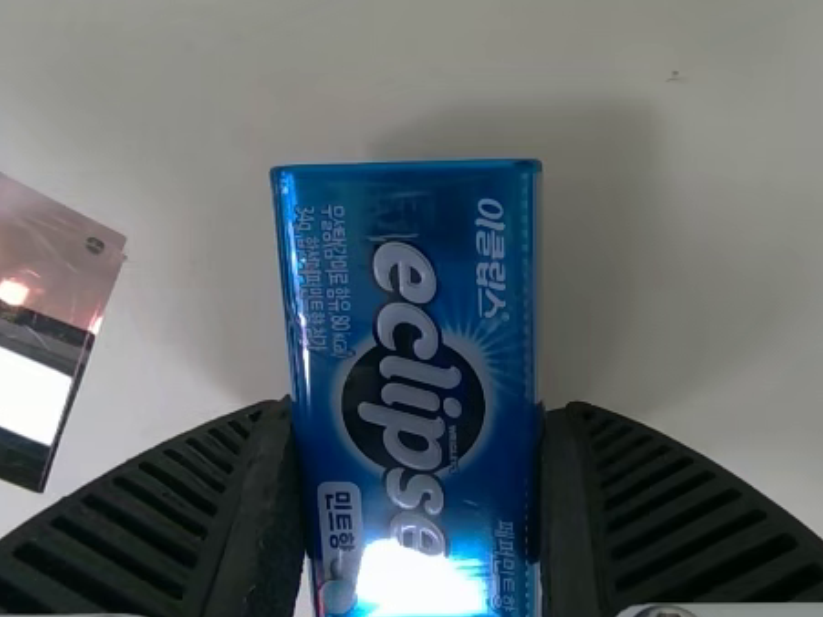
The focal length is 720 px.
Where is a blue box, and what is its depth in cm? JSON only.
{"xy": [407, 258], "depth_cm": 9.9}
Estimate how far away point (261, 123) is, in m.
0.12
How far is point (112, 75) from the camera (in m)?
0.12
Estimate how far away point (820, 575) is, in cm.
7.8
